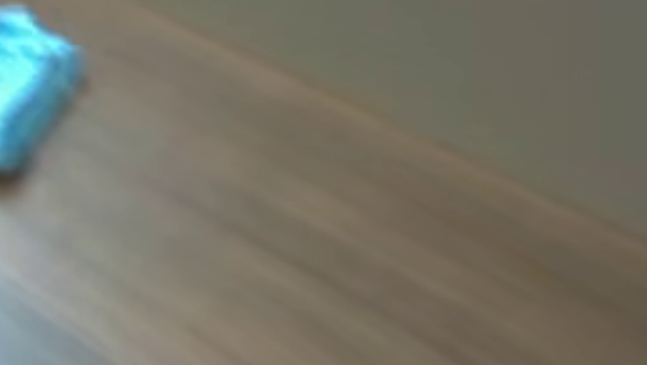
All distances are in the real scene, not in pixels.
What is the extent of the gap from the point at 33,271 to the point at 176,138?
19.4cm

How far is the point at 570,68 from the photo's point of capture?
0.673 meters

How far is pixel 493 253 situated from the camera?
0.667 metres

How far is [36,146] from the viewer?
657 mm

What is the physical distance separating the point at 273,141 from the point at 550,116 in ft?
0.772

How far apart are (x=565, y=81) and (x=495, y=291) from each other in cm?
18.3

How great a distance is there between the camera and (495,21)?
68.2cm

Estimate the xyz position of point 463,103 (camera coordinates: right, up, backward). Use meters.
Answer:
(0.121, 0.071, -0.736)

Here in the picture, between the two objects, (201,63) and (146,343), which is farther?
(201,63)

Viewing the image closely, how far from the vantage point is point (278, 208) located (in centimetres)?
65.7

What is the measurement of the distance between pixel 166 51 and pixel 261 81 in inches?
4.07

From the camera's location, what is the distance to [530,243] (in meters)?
0.688

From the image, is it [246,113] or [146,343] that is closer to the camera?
[146,343]

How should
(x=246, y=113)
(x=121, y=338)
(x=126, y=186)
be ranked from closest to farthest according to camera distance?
(x=121, y=338) → (x=126, y=186) → (x=246, y=113)

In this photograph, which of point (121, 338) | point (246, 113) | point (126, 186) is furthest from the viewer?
point (246, 113)

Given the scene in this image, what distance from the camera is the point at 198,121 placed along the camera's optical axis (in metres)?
0.727

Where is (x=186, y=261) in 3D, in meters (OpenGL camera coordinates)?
(-0.102, -0.057, -0.591)

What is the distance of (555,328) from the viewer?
617mm

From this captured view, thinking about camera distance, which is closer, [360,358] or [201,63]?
[360,358]

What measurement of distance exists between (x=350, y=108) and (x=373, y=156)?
7.2 centimetres

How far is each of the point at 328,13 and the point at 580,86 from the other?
0.231 m

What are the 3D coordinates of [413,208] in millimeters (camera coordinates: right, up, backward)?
(72, -21, -692)

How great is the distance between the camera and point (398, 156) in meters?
0.745
